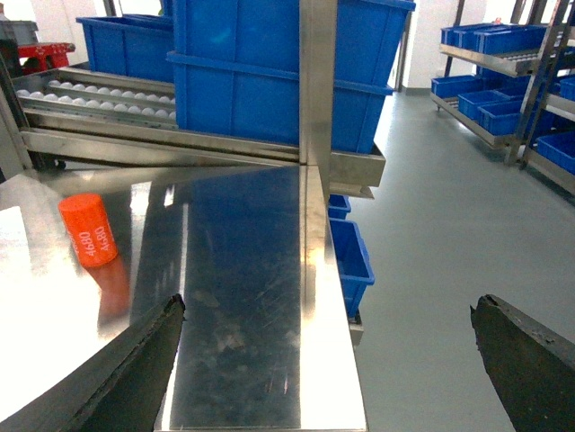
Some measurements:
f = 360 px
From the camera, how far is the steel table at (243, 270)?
447 mm
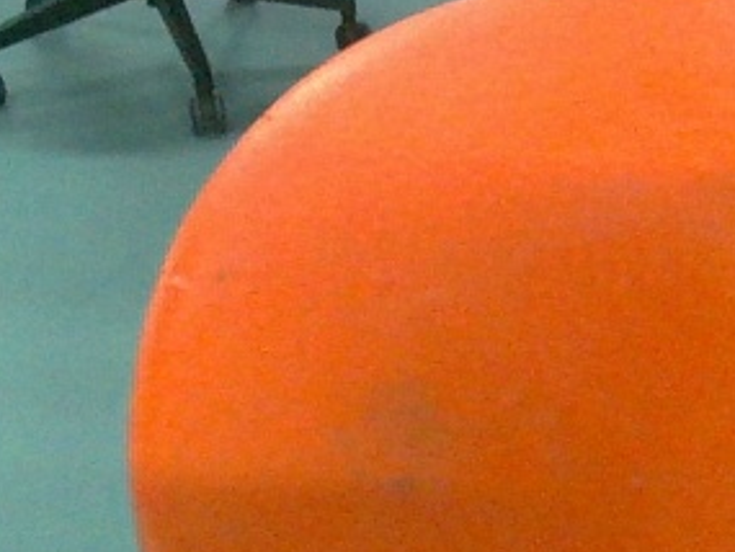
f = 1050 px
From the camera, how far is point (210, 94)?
1477 mm
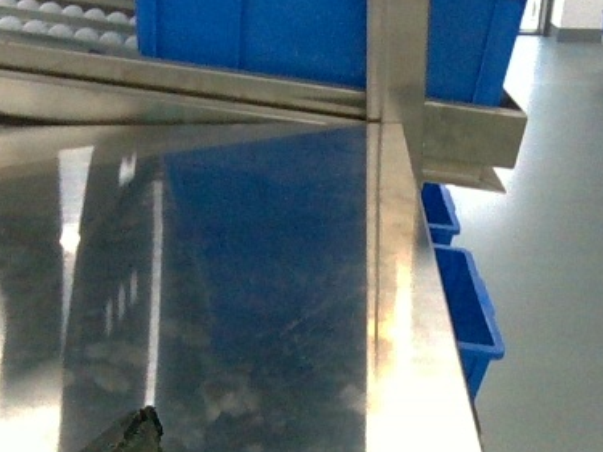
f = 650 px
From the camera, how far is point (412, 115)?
723 mm
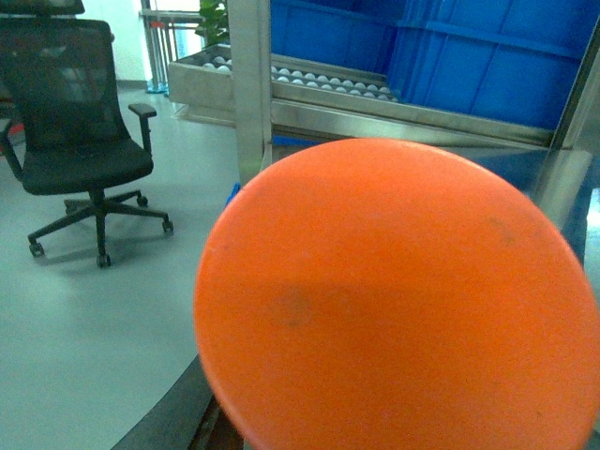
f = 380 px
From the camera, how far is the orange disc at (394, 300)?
62 mm
